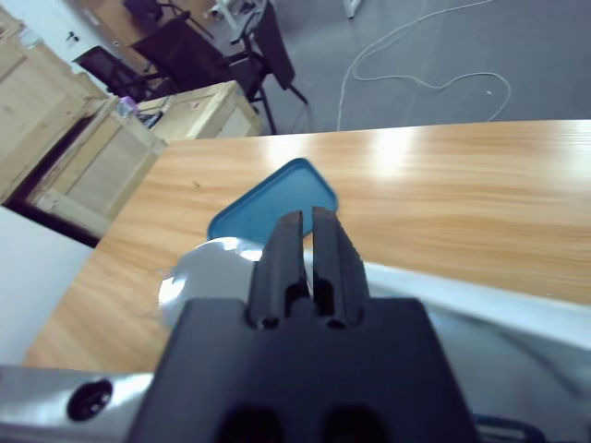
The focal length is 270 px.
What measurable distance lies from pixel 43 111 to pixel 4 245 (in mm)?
404

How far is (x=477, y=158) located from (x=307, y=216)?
0.837ft

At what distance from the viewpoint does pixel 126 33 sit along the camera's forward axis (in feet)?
11.446

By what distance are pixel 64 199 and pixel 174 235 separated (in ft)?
1.797

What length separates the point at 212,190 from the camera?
604 millimetres

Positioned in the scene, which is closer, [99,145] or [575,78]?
[99,145]

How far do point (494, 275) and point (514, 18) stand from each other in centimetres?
217.2

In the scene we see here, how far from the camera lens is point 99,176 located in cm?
91.2

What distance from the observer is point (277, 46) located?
1555 millimetres

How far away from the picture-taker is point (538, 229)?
298 mm

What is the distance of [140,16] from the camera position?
3528 mm

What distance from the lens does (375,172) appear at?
1.430 feet

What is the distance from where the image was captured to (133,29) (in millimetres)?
3525

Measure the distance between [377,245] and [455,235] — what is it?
9.4cm

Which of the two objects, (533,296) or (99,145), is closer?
(533,296)

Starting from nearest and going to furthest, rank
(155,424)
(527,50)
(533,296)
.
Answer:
(155,424)
(533,296)
(527,50)

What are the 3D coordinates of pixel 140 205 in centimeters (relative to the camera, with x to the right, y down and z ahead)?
(-42.2, -7.6, 71.2)

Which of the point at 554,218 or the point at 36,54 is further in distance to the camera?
the point at 36,54

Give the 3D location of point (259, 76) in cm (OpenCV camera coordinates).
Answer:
(-25.3, -90.5, 156.2)

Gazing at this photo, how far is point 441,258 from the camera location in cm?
32.7

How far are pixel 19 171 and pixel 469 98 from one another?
1.897 meters

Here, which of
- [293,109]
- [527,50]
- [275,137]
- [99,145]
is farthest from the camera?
[293,109]

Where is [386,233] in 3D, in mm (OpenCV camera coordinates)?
(114, -1, 375)
